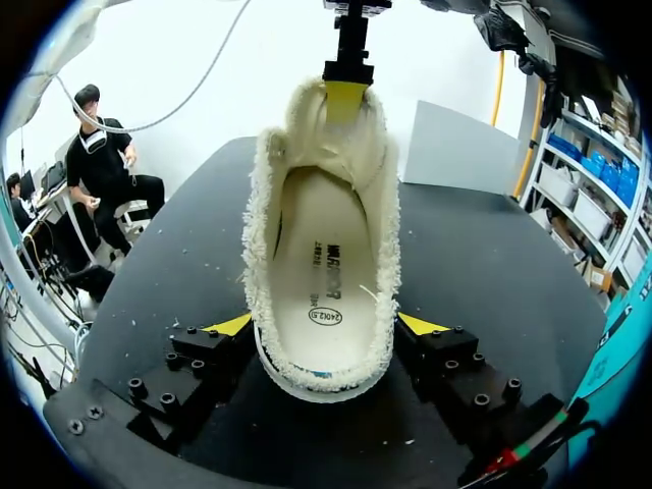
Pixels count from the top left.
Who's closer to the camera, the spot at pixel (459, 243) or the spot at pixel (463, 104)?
The spot at pixel (459, 243), I think.
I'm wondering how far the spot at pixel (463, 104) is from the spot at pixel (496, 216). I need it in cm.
About 150 centimetres apart.
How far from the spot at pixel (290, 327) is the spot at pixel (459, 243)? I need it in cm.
I get 20 centimetres.
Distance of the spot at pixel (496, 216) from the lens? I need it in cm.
27 centimetres.
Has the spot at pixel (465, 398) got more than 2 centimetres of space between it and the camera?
yes
